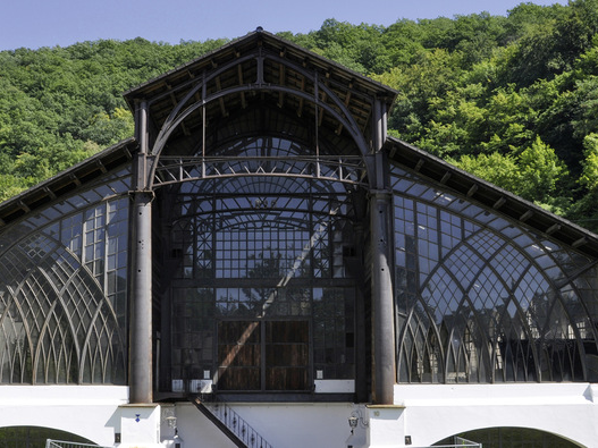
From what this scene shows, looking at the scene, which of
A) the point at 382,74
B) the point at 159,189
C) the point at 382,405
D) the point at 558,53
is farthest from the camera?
the point at 382,74

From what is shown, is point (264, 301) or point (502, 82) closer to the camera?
point (264, 301)

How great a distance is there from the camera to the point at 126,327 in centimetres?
2082

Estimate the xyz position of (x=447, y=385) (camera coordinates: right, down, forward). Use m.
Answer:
(4.17, 4.52, 20.74)

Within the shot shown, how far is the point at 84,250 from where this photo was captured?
2130 centimetres

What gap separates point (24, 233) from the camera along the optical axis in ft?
70.2

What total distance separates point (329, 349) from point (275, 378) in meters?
1.98

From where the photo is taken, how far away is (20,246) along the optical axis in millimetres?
21402

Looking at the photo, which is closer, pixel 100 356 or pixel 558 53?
pixel 100 356

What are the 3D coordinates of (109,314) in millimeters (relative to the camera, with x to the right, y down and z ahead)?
(-5464, 2618, 20955)

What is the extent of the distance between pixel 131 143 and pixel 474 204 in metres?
10.1

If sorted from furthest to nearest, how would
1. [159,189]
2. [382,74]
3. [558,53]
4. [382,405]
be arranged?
[382,74] > [558,53] > [159,189] > [382,405]

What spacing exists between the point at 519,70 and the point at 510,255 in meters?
48.2

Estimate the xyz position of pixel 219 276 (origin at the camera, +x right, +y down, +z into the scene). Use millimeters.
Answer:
(-2614, 1717, 24030)

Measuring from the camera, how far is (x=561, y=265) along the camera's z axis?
21288mm

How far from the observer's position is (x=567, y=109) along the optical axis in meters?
53.3

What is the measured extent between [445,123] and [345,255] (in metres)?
42.0

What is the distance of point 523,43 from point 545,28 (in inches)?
84.5

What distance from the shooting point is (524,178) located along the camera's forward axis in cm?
4816

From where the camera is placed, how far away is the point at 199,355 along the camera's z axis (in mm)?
23585

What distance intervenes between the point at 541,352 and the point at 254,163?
424 inches

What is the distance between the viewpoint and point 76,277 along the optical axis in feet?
69.6

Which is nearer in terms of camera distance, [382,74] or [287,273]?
[287,273]
